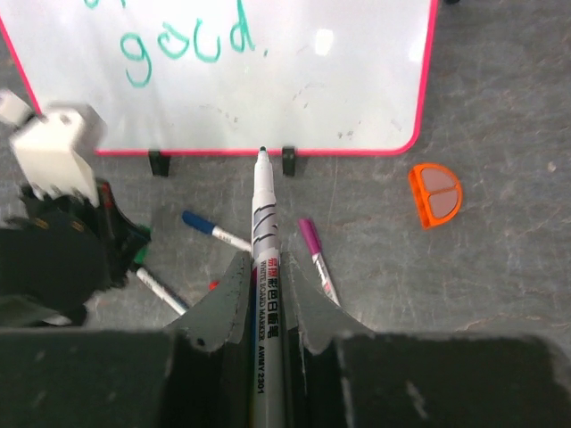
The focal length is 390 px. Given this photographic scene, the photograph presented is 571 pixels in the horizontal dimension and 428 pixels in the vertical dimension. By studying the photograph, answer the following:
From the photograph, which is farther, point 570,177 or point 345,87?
point 570,177

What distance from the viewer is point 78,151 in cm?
27.2

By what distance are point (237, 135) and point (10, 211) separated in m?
0.312

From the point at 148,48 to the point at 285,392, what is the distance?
0.375m

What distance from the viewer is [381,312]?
15.75 inches

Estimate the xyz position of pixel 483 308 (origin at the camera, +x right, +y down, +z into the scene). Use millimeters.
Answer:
(198, 95, 390)

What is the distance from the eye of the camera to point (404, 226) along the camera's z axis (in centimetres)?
41.4

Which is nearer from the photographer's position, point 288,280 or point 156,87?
point 288,280

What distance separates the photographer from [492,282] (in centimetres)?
39.4

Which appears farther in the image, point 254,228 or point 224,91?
point 224,91

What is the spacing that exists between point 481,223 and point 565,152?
0.379ft

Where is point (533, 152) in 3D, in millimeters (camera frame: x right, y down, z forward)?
(262, -65, 413)

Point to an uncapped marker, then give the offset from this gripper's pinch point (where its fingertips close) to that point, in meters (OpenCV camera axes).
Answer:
[263, 205], offset (-0.002, -0.021, 0.002)

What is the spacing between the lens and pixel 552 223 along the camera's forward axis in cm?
39.8

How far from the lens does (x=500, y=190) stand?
16.13 inches

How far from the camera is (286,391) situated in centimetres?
8.8

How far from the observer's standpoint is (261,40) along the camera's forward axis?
355 mm

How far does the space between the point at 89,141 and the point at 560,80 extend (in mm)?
475
